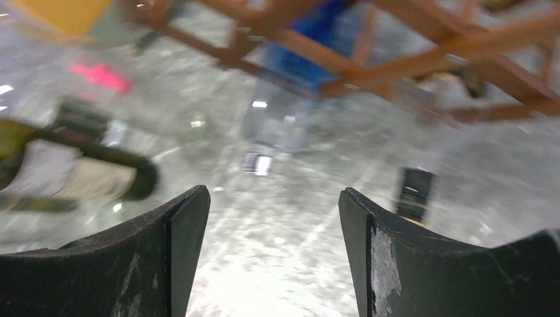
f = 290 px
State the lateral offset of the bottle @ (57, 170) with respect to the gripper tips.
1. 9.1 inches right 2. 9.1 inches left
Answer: 2
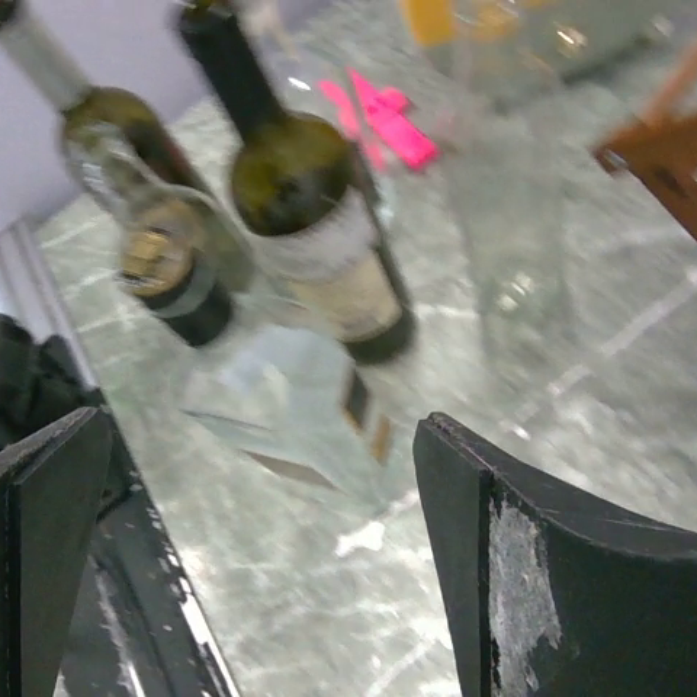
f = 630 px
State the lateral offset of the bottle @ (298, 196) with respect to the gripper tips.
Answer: 0.5 inches right
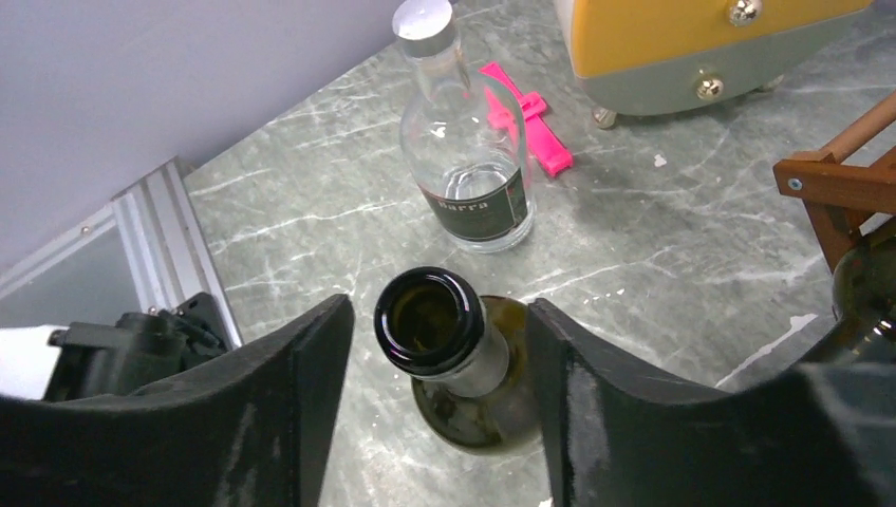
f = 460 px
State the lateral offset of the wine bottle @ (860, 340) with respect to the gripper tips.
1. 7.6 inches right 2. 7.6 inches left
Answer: 1
